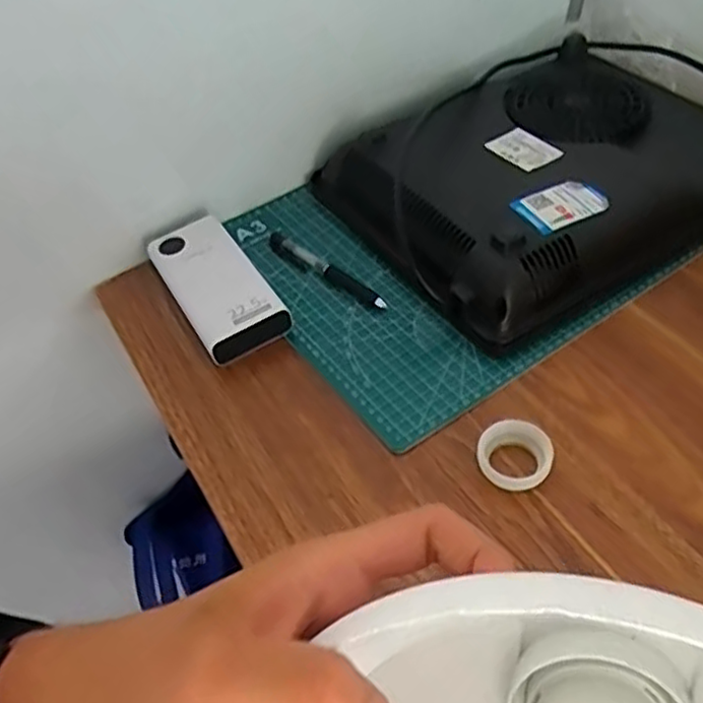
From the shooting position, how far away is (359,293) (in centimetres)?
56.0

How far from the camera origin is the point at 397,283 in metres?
0.574

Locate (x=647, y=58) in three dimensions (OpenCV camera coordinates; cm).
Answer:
(29.9, -29.5, 70.5)

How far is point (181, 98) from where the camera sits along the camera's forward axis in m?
0.484

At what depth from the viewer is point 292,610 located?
0.656 feet

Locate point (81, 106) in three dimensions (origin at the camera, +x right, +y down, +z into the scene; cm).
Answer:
(-15.5, -14.1, 40.1)

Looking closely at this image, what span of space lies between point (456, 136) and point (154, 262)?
11.81 inches

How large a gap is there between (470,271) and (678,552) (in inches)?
9.12

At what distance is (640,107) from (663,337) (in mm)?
231

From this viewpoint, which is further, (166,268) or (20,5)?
(166,268)

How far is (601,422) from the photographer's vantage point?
0.468 metres

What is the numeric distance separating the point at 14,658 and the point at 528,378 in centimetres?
36.3

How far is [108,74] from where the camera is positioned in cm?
39.7

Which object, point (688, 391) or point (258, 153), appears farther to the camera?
point (258, 153)

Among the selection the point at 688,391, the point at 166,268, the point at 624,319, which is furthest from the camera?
the point at 166,268

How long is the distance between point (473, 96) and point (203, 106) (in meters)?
0.274

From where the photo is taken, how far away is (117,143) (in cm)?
46.5

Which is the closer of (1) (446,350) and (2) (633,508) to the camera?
(2) (633,508)

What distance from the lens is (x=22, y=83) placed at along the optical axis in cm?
33.4

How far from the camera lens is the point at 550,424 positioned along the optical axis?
471 mm

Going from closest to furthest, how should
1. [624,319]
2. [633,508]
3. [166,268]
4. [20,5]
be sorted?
1. [20,5]
2. [633,508]
3. [624,319]
4. [166,268]

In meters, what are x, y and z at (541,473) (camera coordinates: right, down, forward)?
(0.118, 0.076, 0.434)

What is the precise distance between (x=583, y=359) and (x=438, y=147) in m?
0.261
